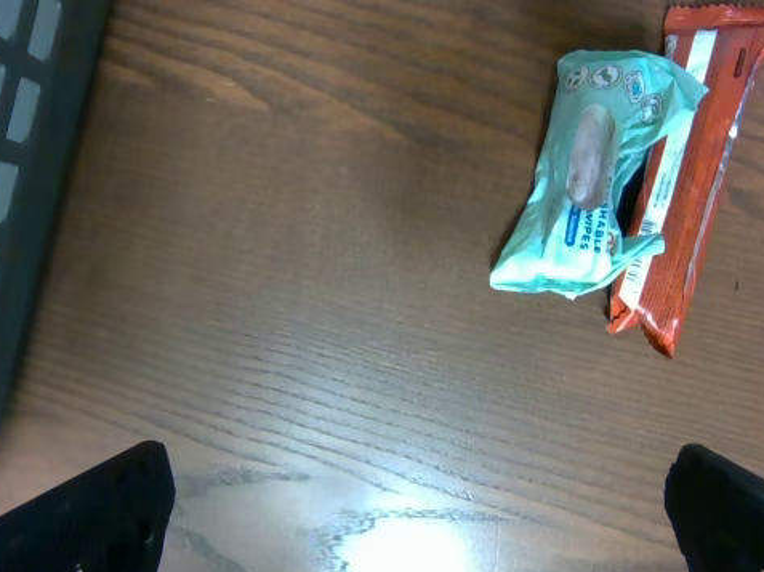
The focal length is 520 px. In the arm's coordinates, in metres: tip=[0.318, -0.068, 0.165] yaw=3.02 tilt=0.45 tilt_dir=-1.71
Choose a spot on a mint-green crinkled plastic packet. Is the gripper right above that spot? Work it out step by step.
Mint-green crinkled plastic packet: pixel (630, 96)
Spot straight below the gripper: (410, 351)
Offset right in the image ≈ 0.093 m
Offset up in the image ≈ 0.116 m
Image right, in the arm's axes = (cos(yaw), sin(yaw)) = (cos(3.02), sin(3.02)) = (-0.993, 0.121)
Image up, in the arm's axes = (-sin(yaw), cos(yaw)) = (-0.121, -0.993)
Move = offset right · image right + offset up · image up = 0.093 · (-0.993, 0.121) + 0.116 · (-0.121, -0.993) = (-0.106, -0.104) m
Goal = tip + move = (0.318, -0.068) + (-0.106, -0.104) = (0.212, -0.172) m
Length of the move = √((-0.106)² + (-0.104)²) = 0.148 m
Lined up (within 0.02 m)? 0.148 ≥ 0.02, so no
